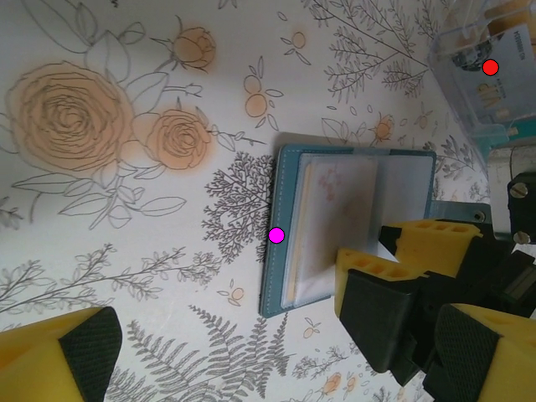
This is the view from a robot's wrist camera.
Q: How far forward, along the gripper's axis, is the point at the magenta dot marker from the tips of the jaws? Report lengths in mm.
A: 83
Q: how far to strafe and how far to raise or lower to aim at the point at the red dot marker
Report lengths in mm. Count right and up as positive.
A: 153, 57
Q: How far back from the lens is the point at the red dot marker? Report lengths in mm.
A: 229
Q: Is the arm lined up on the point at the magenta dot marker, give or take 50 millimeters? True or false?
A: True
